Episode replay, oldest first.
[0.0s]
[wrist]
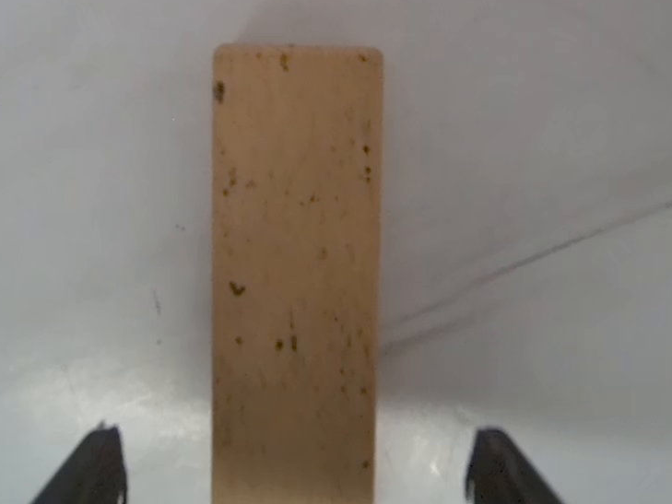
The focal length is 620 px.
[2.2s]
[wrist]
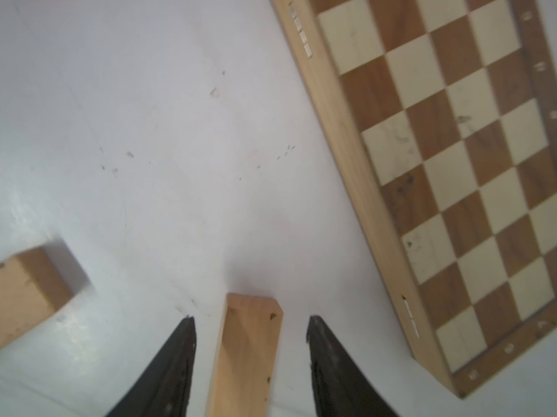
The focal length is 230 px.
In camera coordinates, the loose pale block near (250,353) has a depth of 11 cm.
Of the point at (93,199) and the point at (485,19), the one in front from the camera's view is the point at (93,199).
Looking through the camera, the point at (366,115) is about 11 cm away.
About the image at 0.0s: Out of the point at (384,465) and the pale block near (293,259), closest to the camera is the pale block near (293,259).
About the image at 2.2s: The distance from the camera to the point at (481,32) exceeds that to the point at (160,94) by 2 cm.
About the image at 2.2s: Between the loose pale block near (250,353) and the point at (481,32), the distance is 19 cm.
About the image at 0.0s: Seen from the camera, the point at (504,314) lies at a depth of 13 cm.
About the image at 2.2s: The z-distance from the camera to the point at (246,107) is 12 cm.
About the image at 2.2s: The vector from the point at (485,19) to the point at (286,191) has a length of 13 cm.
